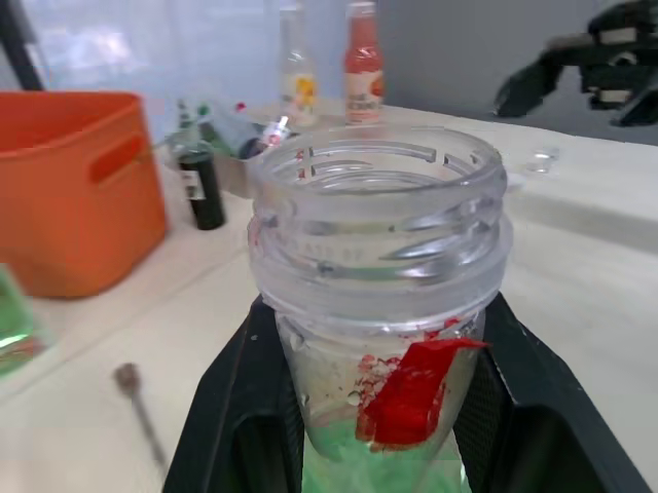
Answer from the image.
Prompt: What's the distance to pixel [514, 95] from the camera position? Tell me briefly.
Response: From where the picture was taken, pixel [514, 95] is about 10.6 in away.

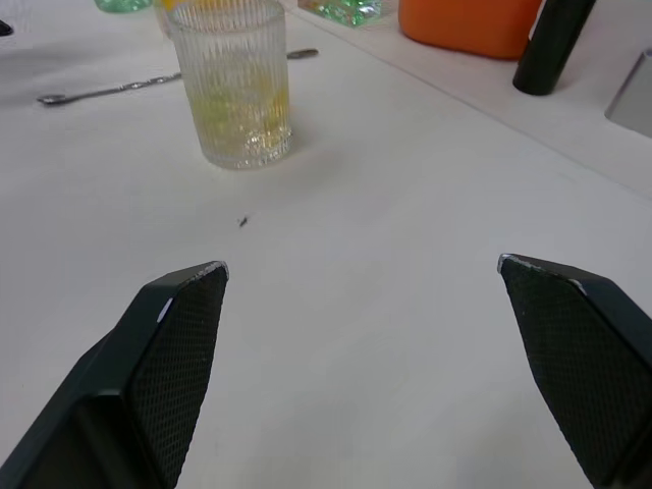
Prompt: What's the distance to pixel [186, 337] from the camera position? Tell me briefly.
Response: From where the picture was taken, pixel [186, 337] is about 2.9 in away.

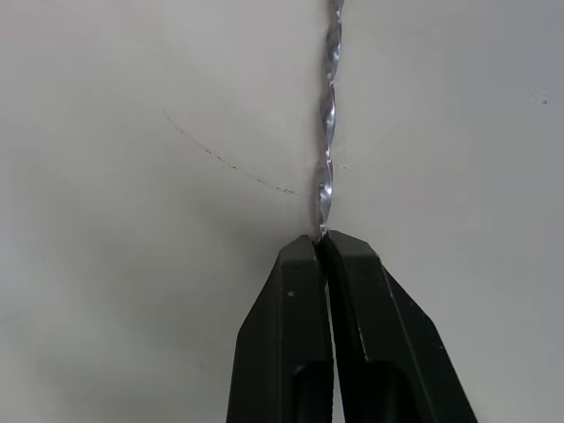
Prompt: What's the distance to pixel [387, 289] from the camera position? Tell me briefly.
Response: From where the picture was taken, pixel [387, 289] is about 2.7 in away.

